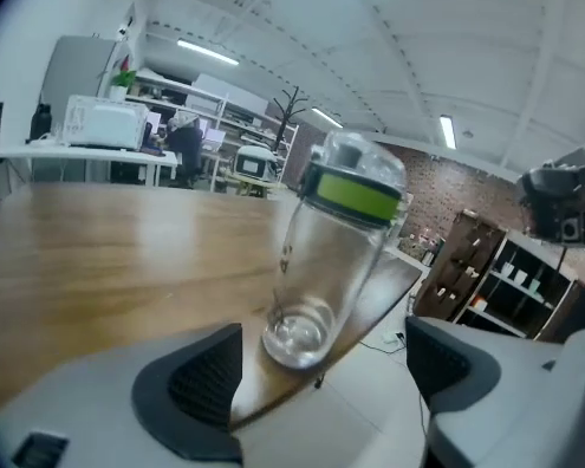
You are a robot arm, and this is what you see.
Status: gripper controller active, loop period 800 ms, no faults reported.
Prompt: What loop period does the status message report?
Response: The status message reports a loop period of 800 ms.

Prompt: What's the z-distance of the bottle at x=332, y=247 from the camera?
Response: 0.12 meters from the camera.

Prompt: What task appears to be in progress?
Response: The gripper appears to be picking up or placing a clear bottle at the edge of a table.

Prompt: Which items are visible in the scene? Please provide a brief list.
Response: Clear bottle, wooden table, gripper jaws, shelves, ceiling lights, brick wall

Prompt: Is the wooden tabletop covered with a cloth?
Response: No, the wooden tabletop is not covered with a cloth.

